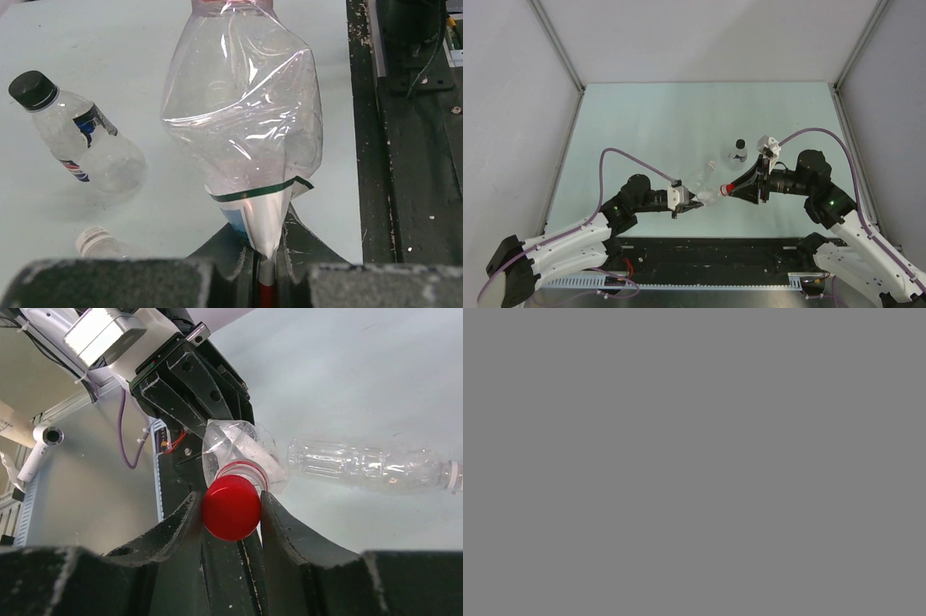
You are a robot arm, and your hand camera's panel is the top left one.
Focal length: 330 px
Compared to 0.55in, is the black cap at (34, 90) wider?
yep

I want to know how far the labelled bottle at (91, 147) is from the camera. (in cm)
about 30.6cm

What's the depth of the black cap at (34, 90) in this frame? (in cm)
about 26.2cm

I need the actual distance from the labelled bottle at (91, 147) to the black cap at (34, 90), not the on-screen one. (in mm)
about 67mm

